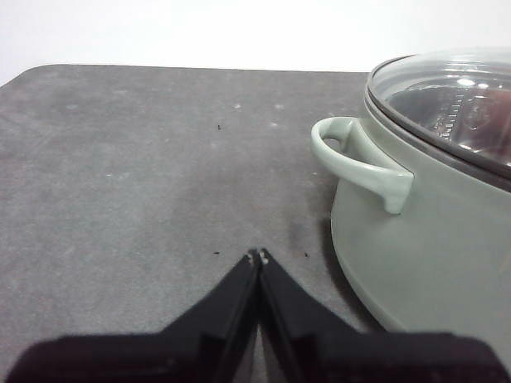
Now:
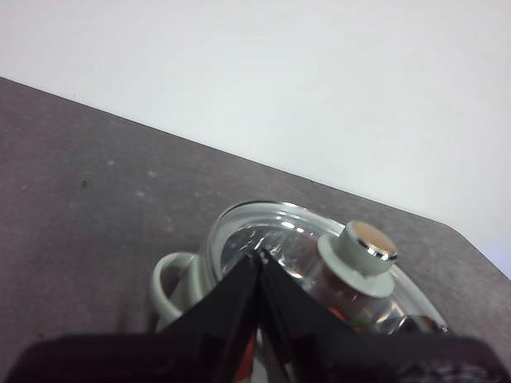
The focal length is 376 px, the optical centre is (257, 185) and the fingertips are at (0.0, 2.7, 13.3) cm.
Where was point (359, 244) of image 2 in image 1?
out of view
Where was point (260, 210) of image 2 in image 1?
[422, 69]
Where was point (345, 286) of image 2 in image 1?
out of view
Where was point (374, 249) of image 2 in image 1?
out of view
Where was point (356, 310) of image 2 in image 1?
out of view
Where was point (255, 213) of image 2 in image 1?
[417, 74]
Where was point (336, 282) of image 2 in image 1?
out of view
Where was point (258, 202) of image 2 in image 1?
[416, 59]
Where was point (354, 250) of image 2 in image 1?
out of view
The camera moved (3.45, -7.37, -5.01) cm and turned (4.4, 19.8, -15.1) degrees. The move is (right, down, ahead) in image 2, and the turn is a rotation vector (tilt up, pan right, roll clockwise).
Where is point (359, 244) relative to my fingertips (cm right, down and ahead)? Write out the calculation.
In image 1: out of view, so can't triangulate
Depth ≈ 28.7 cm
Right of the camera = (x − centre x) × depth / focal length = (359 − 257) × 28.7 / 376 = 7.8 cm
Down from the camera = (y − centre y) × depth / focal length = (244 − 185) × 28.7 / 376 = 4.5 cm
From the fingertips = (right, down, depth) − fingertips = (7.8, 4.5, 28.7) − (0.0, 2.7, 13.3) = (7.8, 1.8, 15.4) cm
If I closed now, would that point be between the fingertips? no
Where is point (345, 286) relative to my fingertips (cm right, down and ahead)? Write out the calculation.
In image 1: out of view, so can't triangulate
Depth ≈ 28.6 cm
Right of the camera = (x − centre x) × depth / focal length = (345 − 257) × 28.6 / 376 = 6.7 cm
Down from the camera = (y − centre y) × depth / focal length = (286 − 185) × 28.6 / 376 = 7.7 cm
From the fingertips = (right, down, depth) − fingertips = (6.7, 7.7, 28.6) − (0.0, 2.7, 13.3) = (6.7, 5.0, 15.3) cm
If I closed now, would that point be between the fingertips? no
